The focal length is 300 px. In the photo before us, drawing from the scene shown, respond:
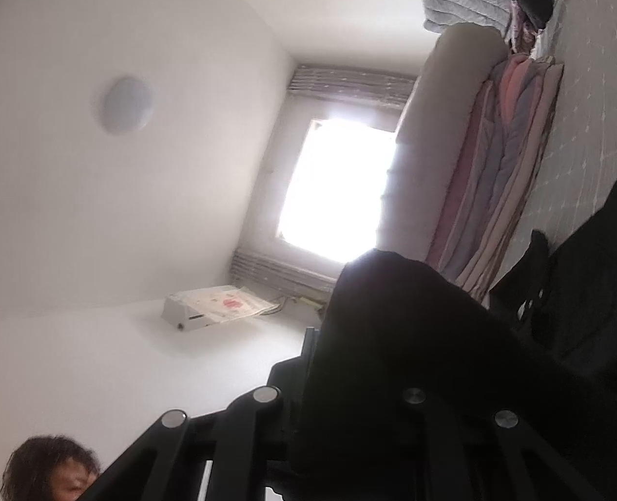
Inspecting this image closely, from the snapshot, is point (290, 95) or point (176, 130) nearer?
point (176, 130)

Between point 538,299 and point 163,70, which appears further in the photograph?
point 163,70

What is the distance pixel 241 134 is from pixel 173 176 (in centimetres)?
89.0

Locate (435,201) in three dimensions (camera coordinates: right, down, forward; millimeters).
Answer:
(351, -141, 778)

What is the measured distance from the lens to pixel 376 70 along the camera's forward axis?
9.050 feet

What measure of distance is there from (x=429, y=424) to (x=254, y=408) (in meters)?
0.047

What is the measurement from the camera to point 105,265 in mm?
1836

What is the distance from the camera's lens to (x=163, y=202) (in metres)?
2.200

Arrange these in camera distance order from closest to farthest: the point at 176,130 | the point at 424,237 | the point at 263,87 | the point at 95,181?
the point at 424,237 < the point at 95,181 < the point at 176,130 < the point at 263,87

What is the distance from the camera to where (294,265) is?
122.21 inches

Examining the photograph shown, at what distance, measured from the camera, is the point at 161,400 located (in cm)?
126.9

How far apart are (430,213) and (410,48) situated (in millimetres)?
2222

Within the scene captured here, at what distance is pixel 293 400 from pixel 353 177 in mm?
2947

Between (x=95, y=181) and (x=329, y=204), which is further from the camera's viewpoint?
(x=329, y=204)

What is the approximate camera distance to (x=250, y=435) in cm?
6.3

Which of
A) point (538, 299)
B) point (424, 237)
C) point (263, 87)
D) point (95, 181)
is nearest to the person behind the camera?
point (538, 299)

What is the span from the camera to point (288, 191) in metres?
3.163

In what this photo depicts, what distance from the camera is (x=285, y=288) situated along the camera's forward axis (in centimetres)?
309.5

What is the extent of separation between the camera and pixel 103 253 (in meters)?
1.801

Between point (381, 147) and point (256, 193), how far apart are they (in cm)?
145.1

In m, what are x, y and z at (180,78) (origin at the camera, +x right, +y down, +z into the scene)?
(-0.999, -1.300, 1.858)

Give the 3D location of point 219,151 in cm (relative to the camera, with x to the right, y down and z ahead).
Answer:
(-83.4, -90.8, 259.0)

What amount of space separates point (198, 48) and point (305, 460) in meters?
2.592
